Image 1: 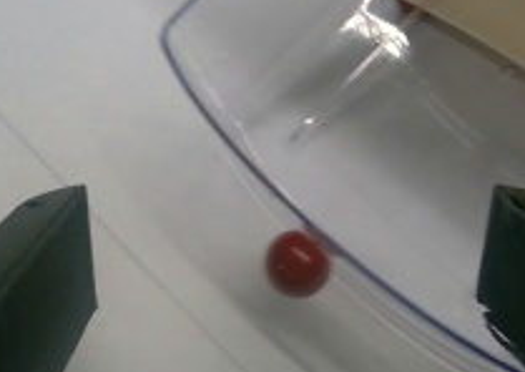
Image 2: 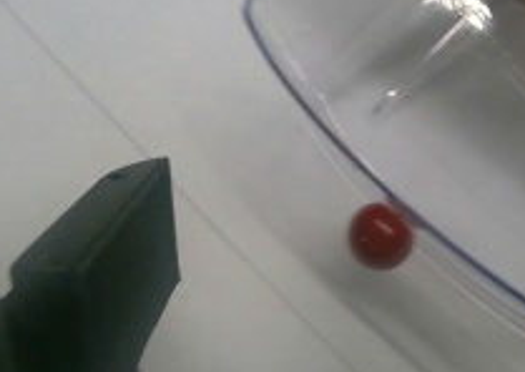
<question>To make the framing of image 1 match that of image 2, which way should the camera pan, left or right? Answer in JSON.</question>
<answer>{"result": "left"}</answer>
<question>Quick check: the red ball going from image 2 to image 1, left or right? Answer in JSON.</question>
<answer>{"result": "left"}</answer>
